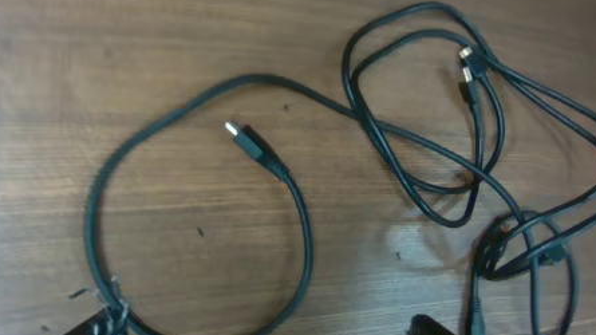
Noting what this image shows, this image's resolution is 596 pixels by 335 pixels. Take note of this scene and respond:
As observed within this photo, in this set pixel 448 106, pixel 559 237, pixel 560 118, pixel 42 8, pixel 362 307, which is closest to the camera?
pixel 42 8

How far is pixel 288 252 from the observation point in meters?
0.301

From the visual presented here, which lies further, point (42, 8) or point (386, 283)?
point (386, 283)

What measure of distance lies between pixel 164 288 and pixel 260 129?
0.123 meters

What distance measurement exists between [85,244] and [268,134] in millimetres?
137

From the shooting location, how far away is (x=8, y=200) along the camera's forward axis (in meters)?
0.233

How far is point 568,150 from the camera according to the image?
437 mm

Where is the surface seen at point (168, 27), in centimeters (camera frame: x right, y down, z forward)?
(-8.6, -9.2, 28.3)

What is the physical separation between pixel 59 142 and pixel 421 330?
0.233 meters

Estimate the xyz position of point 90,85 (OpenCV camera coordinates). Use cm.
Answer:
(-12.7, -5.0, 25.8)

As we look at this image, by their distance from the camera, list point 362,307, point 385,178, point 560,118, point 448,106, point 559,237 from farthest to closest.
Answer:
point 560,118
point 559,237
point 448,106
point 385,178
point 362,307

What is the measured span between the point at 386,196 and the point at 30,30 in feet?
0.869

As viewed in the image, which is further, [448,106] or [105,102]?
[448,106]

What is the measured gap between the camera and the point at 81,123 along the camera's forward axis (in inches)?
9.98

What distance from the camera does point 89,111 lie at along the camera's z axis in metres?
0.256

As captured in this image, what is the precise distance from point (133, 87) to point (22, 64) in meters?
0.063

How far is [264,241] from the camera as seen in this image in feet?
0.965

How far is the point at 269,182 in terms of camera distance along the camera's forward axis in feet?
0.986

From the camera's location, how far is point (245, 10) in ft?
1.011

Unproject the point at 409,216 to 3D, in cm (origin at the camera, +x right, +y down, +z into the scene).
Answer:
(8.7, 3.9, 34.7)

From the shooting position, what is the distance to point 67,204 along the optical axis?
245mm

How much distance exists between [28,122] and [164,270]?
117 millimetres

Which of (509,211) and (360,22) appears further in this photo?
(509,211)
